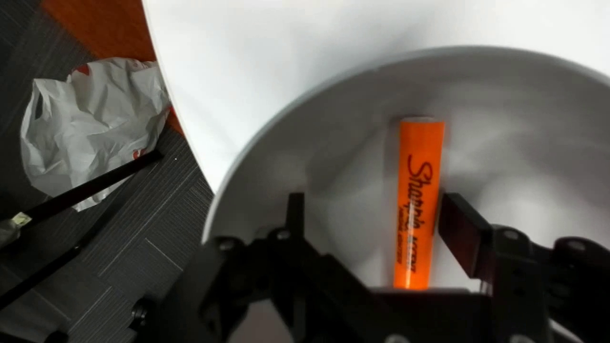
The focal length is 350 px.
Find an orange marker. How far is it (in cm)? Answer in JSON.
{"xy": [419, 190], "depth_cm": 16.0}
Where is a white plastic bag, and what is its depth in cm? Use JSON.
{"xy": [104, 124], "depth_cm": 73.2}
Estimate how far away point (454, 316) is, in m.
0.09
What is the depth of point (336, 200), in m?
0.17
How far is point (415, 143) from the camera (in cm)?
15.3
